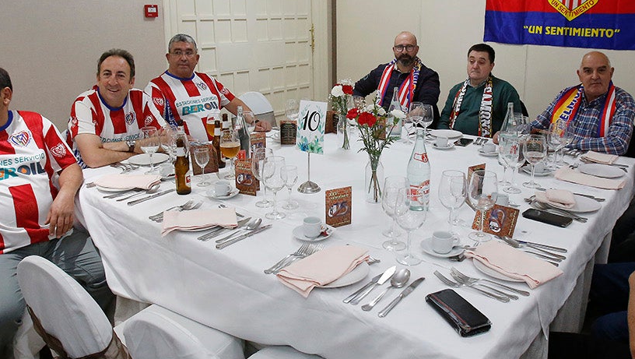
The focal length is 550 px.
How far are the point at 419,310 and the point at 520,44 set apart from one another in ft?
13.4

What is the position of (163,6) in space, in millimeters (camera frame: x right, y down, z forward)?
(-1254, -1410, 4721)

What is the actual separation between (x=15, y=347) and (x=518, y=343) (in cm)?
197

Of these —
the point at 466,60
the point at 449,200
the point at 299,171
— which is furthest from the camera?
the point at 466,60

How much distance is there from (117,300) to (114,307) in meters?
0.34

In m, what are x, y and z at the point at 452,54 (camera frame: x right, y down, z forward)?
(1.31, -1.19, 5.30)

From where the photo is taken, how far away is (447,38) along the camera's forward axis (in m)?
5.31

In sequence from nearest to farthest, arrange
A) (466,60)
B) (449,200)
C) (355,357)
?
(355,357) < (449,200) < (466,60)

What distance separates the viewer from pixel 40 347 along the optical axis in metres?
2.31

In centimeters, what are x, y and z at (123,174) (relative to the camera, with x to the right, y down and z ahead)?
(-86, -2, 253)

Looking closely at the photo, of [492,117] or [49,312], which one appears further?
[492,117]

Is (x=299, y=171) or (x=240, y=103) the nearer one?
(x=299, y=171)

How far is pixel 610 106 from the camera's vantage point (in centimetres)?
333

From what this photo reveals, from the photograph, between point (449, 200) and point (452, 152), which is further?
point (452, 152)

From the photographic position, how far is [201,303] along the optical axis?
188cm

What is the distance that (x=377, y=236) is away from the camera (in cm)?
184

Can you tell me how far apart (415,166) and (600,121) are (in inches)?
71.8

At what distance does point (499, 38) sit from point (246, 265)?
4.07 meters

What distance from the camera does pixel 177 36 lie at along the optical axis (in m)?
3.61

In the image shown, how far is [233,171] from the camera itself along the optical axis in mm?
2534

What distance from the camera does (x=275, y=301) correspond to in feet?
5.27

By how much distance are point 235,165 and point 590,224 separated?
1.40 m

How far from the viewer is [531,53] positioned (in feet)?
15.7
